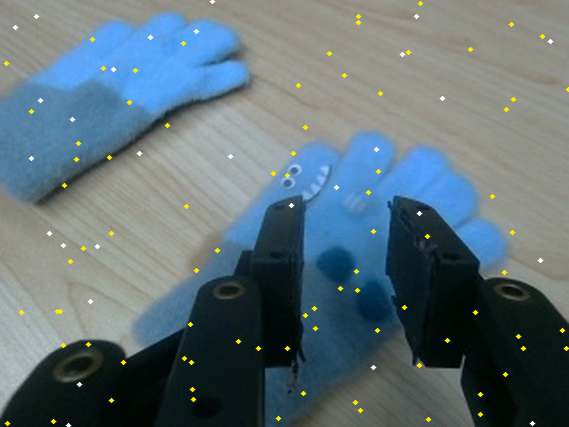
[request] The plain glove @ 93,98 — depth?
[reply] About 176 mm.
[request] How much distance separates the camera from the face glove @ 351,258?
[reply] Around 145 mm.
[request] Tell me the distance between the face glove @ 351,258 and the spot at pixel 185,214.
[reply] Just about 71 mm.
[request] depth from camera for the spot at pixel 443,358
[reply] Roughly 75 mm.
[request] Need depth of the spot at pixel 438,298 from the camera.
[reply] It's 73 mm away.
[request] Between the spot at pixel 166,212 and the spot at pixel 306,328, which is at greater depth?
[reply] I think the spot at pixel 166,212.
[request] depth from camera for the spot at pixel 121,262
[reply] I'd estimate 154 mm.
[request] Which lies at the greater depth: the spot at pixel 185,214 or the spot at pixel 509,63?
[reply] Probably the spot at pixel 509,63.
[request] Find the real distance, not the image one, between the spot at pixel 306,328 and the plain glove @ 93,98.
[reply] Best guess: 136 mm.
